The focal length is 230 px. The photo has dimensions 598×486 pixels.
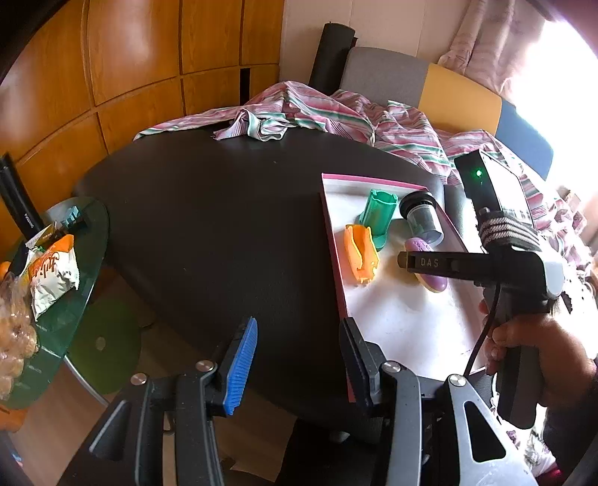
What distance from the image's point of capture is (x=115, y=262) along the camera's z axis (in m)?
0.24

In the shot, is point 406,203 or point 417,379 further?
point 406,203

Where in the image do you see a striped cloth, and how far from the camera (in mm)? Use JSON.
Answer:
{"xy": [299, 112], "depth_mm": 537}

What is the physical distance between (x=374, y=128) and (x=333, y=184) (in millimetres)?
487

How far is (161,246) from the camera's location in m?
0.26

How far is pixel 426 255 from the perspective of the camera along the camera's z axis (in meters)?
0.17

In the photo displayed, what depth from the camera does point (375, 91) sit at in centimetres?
78.4

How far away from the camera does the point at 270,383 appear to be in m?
0.17

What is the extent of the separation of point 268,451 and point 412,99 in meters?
1.42

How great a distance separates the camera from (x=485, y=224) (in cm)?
12.0

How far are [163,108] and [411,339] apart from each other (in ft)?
3.38

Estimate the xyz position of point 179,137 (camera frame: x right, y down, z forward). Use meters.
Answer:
(-0.322, -0.341, 0.505)

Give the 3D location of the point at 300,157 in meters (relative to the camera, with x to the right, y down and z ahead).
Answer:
(0.008, -0.208, 0.430)

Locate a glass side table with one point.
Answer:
(91, 249)

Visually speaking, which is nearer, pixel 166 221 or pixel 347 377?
pixel 347 377

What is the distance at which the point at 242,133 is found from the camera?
0.49 metres

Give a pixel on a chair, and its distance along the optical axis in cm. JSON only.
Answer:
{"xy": [410, 82], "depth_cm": 68.0}

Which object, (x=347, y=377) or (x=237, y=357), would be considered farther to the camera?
(x=347, y=377)

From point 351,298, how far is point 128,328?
0.61 m

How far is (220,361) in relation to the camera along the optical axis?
0.08 m

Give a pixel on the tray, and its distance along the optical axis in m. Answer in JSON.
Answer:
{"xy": [332, 239], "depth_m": 0.242}
